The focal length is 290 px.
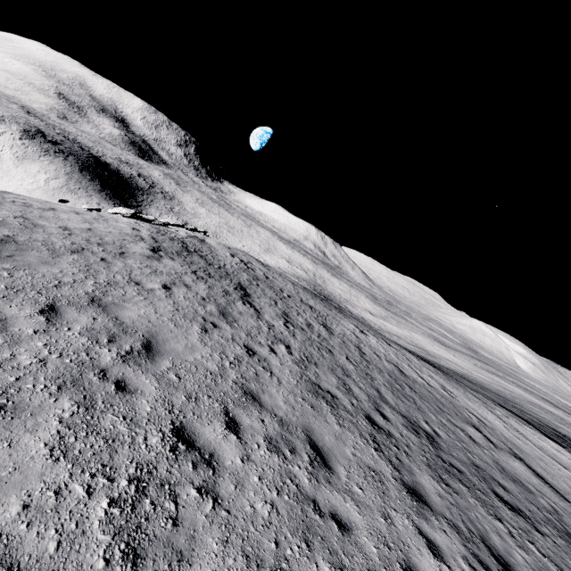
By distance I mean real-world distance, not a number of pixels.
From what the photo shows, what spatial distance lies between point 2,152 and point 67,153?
43.4ft

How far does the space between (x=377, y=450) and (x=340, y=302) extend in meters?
69.9

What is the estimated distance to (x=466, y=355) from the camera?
7375 cm

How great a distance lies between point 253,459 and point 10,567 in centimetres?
303

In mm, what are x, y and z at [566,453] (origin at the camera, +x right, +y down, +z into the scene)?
(17998, 10787, 18312)

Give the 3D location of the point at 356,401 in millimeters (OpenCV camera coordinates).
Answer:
(2236, 3670, 9000)

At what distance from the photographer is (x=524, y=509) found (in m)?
8.12

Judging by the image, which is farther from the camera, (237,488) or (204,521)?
(237,488)

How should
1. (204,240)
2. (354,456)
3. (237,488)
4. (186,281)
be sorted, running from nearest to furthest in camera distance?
(237,488) → (354,456) → (186,281) → (204,240)

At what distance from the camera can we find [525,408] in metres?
37.3

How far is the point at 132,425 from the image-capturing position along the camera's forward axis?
4.19 metres

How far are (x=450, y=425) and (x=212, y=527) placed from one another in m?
11.5

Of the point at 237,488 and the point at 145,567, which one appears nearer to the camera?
the point at 145,567

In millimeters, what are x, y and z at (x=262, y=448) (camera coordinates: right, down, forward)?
(-407, 2912, 5105)

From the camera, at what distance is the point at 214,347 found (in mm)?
7535

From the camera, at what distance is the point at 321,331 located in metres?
14.8

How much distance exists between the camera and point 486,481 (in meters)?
8.58

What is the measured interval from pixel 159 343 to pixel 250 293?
318 inches

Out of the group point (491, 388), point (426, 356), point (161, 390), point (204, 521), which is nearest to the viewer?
point (204, 521)

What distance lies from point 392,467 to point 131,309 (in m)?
7.35

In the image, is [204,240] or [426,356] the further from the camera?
[426,356]

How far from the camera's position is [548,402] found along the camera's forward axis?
181 feet

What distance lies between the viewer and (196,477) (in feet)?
13.0
